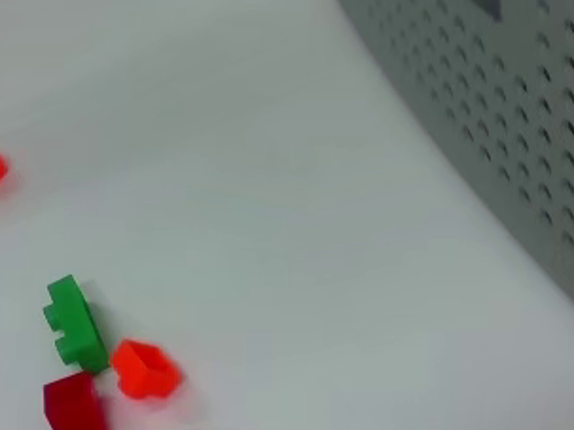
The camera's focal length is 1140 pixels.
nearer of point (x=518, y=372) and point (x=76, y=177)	Point (x=518, y=372).
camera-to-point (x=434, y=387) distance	0.331 m.
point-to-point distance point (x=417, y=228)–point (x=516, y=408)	0.074 m.
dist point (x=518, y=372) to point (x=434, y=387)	0.023 m.
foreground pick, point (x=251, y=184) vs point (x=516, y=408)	Point (x=516, y=408).
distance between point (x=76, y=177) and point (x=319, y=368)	0.134 m.
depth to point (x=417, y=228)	0.372 m.
